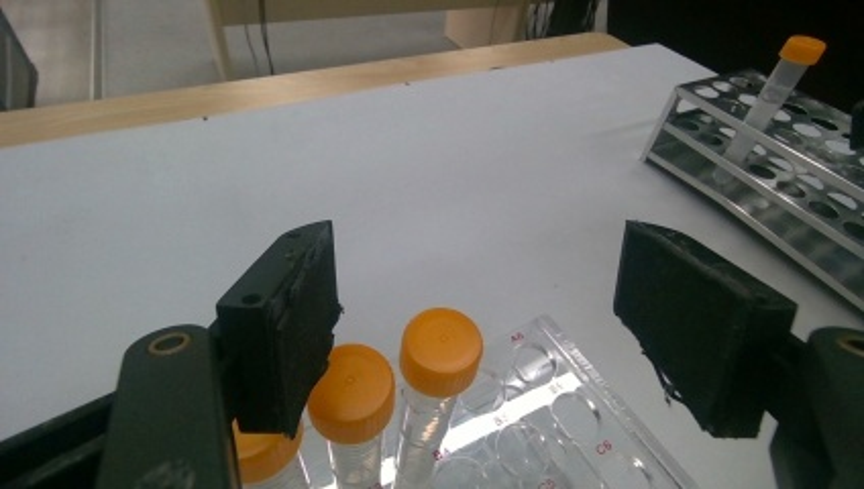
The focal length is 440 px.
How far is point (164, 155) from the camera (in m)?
0.346
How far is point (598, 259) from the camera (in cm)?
31.1
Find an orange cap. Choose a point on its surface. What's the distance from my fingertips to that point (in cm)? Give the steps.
Where the fingertips would meet: at (471, 252), depth ≈ 11.2 cm
Orange cap: at (443, 341), depth ≈ 11.2 cm
Forward = object depth - fingertip depth = 11.2 - 11.2 = 0.0 cm
Right of the fingertips ≈ -0.7 cm
Down from the fingertips ≈ 2.3 cm
Total distance = √(forward² + right² + down²) = √(0.0² + (-0.7)² + 2.3²) = 2.4 cm
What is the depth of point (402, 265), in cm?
29.0
